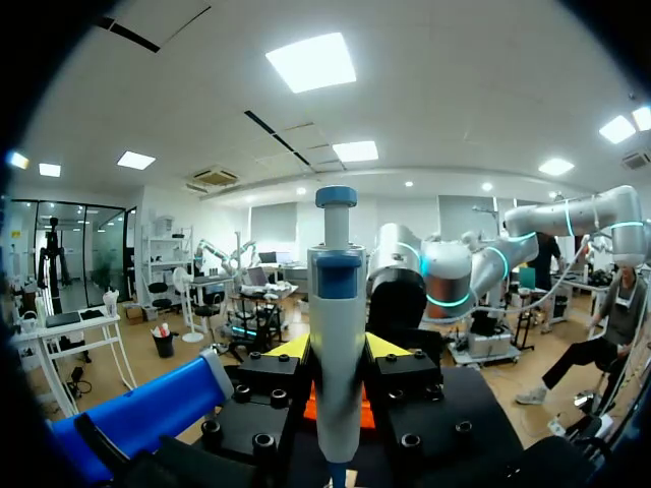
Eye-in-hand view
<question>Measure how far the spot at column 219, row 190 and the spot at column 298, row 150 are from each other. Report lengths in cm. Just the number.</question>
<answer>262.4</answer>
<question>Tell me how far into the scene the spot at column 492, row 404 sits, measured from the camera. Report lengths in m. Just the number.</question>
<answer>0.353</answer>
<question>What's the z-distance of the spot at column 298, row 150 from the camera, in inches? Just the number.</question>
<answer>114.1</answer>
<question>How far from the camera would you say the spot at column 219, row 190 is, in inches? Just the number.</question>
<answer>172.0</answer>
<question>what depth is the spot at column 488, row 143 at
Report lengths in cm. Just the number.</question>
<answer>217.4</answer>
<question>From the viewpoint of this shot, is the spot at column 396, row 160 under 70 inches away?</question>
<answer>no</answer>
